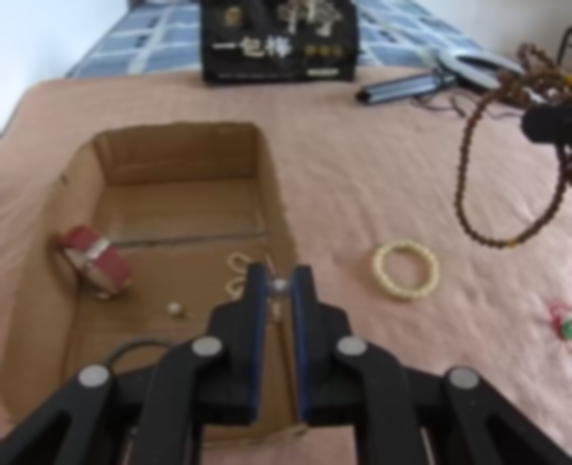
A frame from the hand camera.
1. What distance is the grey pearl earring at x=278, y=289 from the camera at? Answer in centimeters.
12.0 cm
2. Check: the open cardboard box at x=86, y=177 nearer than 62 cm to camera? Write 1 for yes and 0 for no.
1
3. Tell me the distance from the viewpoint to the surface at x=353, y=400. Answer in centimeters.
7.3 cm
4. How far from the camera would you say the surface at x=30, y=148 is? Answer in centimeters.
37.0 cm
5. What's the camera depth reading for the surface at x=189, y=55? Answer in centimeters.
59.1 cm
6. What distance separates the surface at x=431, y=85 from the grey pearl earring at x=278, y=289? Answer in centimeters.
51.5 cm
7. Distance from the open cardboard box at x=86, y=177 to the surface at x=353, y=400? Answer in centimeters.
30.2 cm
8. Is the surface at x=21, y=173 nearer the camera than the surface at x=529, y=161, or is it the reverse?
the surface at x=21, y=173
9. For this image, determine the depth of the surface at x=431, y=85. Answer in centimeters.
50.8 cm
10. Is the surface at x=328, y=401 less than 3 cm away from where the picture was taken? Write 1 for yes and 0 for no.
0
